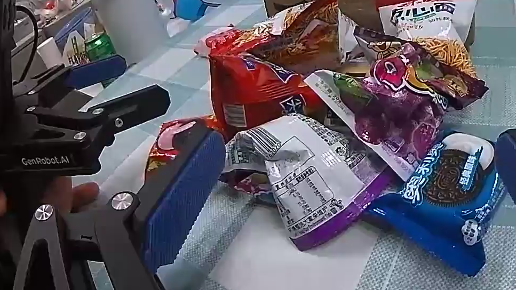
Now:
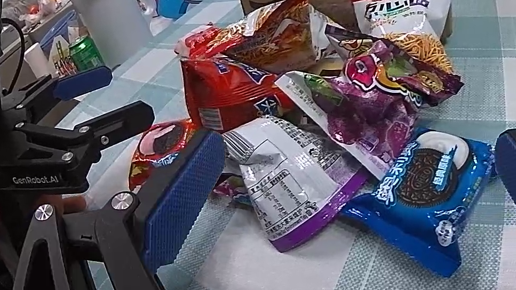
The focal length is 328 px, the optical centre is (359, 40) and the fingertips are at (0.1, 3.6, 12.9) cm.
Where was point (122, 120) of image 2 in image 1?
[137, 104]
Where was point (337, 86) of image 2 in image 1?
[366, 86]
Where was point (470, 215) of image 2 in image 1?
[494, 215]
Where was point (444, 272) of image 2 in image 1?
[468, 271]
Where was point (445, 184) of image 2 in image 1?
[471, 184]
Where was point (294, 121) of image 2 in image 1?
[320, 120]
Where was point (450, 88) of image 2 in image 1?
[475, 93]
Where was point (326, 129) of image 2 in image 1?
[353, 128]
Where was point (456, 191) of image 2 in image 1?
[481, 191]
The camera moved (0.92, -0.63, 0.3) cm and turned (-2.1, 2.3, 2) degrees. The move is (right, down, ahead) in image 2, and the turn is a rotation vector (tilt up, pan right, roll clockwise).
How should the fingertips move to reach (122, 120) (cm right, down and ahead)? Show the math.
Same point in image 1: (137, 104)
Lens distortion: too large to triangulate
Estimated depth ≈ 14.1 cm
Right of the camera ≈ -13.0 cm
Down from the camera ≈ 4.4 cm
Offset = (right, down, depth) − fingertips = (-13.0, 4.4, 14.1) − (0.1, 3.6, 12.9) = (-13.1, 0.8, 1.2) cm
Would the fingertips close on that exact spot? no
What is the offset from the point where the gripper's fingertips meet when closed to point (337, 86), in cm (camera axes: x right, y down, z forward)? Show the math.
Same point in image 1: (366, 86)
Lens distortion: small
Corrected for the turn = (366, 86) rotated by (2.1, -2.3, -2) degrees = (354, 74)
Shift in x = 354 − 337 = 17 px
Pixels from centre = 354 − 359 = -5 px
Depth = (focal length × move right − pixels from centre × move ahead) ÷ shift = (328 × 0.92 − (-5) × 0.3) ÷ 17 = (301.76 − (-1.5)) ÷ 17 = 303.26 ÷ 17 = 17.8 cm
Right of the camera = (x − centre x) × depth ÷ focal length = (337 − 359) × 17.8 ÷ 328 = -1.2 cm
Down from the camera = (y − centre y) × depth ÷ focal length = (86 − 40) × 17.8 ÷ 328 = 2.5 cm
Offset = (right, down, depth) − fingertips = (-1.2, 2.5, 17.8) − (0.1, 3.6, 12.9) = (-1.3, -1.1, 4.9) cm
Would the fingertips close on that exact spot? no
